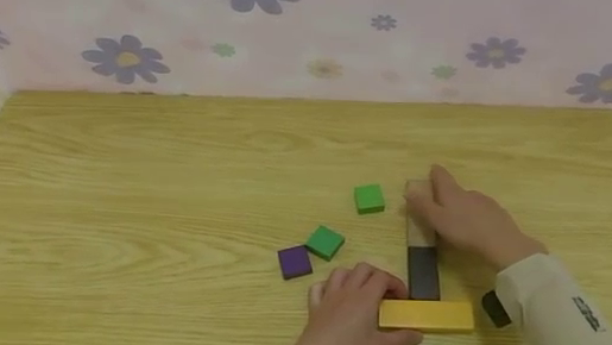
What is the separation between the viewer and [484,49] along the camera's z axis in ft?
1.939

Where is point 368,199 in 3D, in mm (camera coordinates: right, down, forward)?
(71, 33, 630)

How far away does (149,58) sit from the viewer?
0.682 metres

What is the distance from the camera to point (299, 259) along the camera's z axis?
596 mm

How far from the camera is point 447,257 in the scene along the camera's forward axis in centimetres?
58.5

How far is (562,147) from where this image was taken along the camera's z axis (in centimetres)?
66.1

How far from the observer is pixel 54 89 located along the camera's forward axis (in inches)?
29.21

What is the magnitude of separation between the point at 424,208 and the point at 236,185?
0.709ft

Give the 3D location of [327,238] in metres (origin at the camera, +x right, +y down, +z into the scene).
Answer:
(0.024, 0.076, 0.605)

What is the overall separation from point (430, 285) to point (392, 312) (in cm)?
4.9

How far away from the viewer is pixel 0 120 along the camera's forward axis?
732mm

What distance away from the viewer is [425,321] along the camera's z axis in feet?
1.767

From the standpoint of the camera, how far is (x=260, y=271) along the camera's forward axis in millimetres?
599

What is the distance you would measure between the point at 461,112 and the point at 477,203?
0.622ft

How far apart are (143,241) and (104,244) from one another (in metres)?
0.042

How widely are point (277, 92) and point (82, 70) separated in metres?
0.241

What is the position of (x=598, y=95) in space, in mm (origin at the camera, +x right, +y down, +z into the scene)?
(365, -104, 661)
